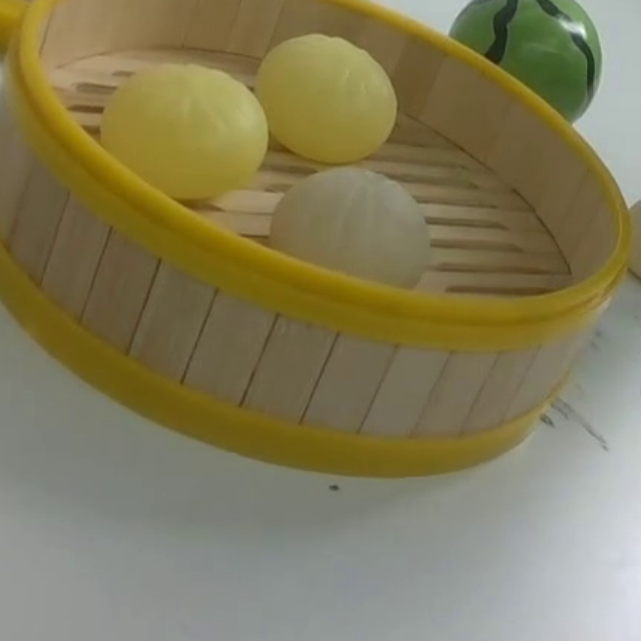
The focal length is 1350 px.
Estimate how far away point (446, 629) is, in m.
0.381
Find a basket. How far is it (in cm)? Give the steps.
Position in the image: (319, 369)
Endpoints: (1, 106), (582, 342)
Span in pixels = √((582 - 1)² + (342 - 106)²) = 627 px
Real span ≈ 19.8 cm
Distance from the camera = focal length · real span / span in pixels = 1350 · 19.8 / 627 = 42.6 cm
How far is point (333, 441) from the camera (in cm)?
41.1
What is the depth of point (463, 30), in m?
0.636
